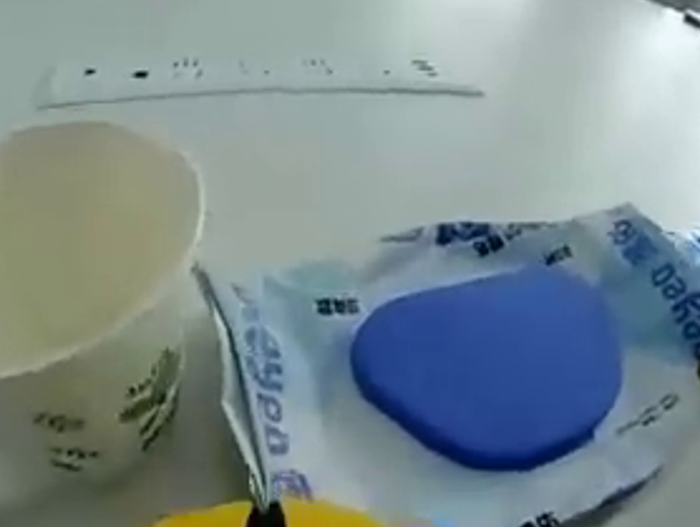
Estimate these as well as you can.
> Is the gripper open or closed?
It can't be told, because only a bit of yellow and a dark tip show at the bottom edge.
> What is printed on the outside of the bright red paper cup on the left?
The cup isn't red; it's white or cream, with dark leaf-like marks printed on it.
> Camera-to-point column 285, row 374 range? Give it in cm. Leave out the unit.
16.1
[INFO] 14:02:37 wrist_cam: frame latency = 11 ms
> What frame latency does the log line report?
The log line reports a frame latency of 11 ms.
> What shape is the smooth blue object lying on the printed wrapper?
A rounded, flattened blob
